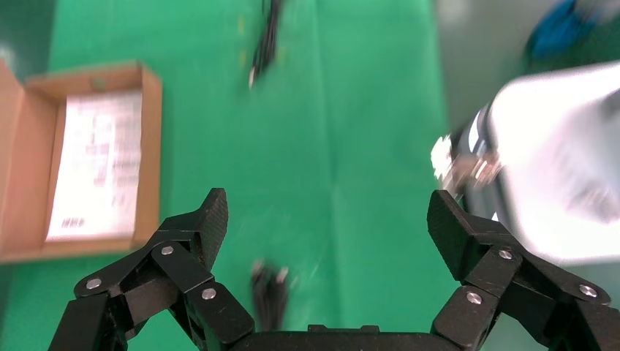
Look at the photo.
### i need the depth for point <425, 75>
around 40.3cm

### If I'm looking through this camera, how far away is point <163, 164>?
around 41.9cm

### From the camera's point of view, is point <112, 110> or point <486, 297> farther away?
point <112, 110>

### Report the depth value at point <360, 25>.
around 42.5cm

### Judging from the image, how far is point <303, 132> from point <425, 75>?
around 17.1cm

### From where this photo was taken, how far away is point <403, 284>?
around 36.0cm

### Is point <303, 132> more than 81cm from where the picture was taken? (Y/N)
N

